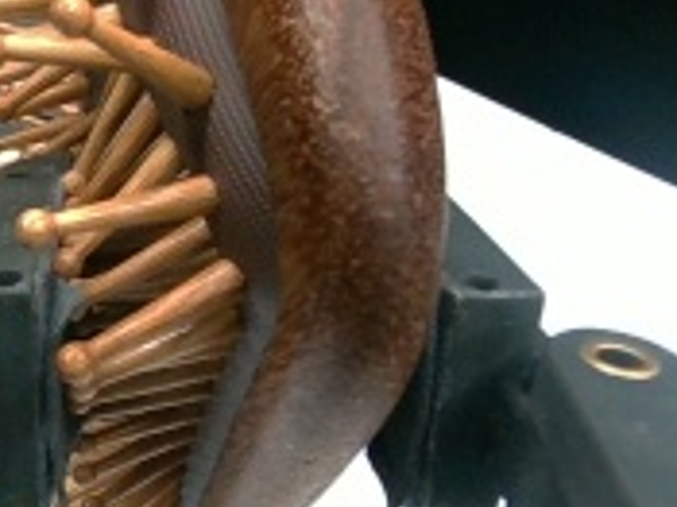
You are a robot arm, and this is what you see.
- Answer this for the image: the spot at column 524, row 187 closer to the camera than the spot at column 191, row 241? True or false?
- False
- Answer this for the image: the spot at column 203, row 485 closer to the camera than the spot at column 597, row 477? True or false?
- False
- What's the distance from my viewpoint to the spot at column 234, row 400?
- 8.7 centimetres
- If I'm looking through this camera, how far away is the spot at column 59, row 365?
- 8.2 centimetres
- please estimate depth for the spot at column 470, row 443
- 9.4 centimetres
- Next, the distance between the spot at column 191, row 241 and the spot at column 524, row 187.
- 44.3 centimetres
